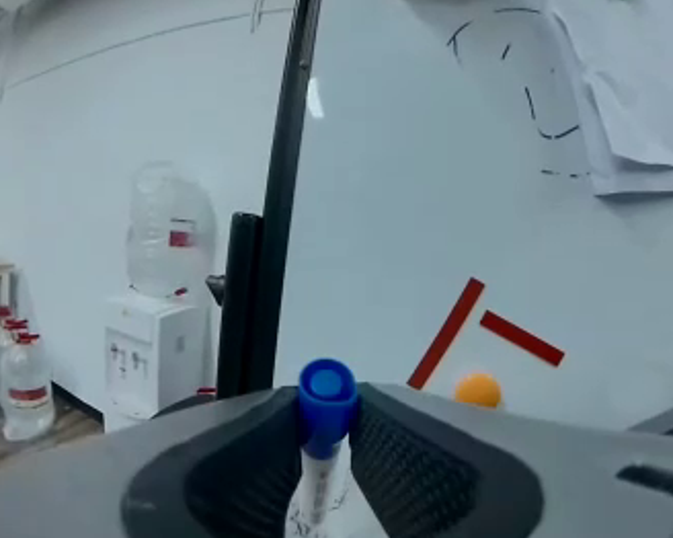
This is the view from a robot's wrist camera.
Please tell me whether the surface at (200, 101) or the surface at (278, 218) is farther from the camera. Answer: the surface at (200, 101)
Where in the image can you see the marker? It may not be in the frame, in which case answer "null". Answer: (317, 467)
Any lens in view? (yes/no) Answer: no
